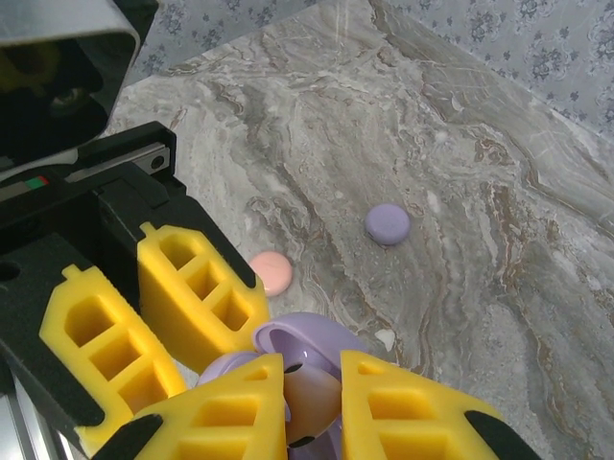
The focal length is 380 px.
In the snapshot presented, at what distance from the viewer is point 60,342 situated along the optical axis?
8.7 cm

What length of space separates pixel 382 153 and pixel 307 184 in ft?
0.363

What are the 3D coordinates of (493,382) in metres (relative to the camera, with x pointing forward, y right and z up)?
(0.350, 0.175, -0.144)

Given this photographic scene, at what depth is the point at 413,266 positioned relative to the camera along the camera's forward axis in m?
0.412

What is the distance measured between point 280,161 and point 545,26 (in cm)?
40.7

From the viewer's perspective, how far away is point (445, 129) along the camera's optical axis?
0.515m

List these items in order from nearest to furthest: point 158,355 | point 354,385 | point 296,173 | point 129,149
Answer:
1. point 354,385
2. point 158,355
3. point 129,149
4. point 296,173

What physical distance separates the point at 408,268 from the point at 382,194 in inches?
4.04

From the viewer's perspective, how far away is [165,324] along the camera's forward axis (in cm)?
12.1

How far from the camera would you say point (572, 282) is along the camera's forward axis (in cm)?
39.9

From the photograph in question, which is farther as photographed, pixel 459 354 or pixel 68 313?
pixel 459 354

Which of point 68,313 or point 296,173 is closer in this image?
point 68,313

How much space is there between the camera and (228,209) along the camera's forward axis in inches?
17.91

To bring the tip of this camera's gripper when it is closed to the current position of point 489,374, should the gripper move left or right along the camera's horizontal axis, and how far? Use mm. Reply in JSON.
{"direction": "right", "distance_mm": 172}

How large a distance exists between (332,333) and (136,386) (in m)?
0.053

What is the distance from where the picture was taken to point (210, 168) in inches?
19.25

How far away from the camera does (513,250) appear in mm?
419

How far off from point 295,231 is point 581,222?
33.6 centimetres

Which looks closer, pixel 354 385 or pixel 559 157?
pixel 354 385

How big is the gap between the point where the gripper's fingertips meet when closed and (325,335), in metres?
0.012

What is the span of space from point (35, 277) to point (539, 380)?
1.333ft

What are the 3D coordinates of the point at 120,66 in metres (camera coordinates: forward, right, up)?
(0.081, -0.041, 0.036)

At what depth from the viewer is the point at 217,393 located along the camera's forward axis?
71 mm

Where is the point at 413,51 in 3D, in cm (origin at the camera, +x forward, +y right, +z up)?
(60.5, 17.2, 29.2)

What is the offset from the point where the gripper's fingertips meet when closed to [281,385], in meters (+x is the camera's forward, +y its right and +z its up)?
(-0.019, -0.006, 0.004)

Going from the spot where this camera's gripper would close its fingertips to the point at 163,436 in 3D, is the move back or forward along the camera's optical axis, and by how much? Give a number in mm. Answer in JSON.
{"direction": "back", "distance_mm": 35}

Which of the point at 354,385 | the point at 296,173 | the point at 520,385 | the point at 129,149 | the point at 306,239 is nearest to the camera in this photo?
the point at 354,385
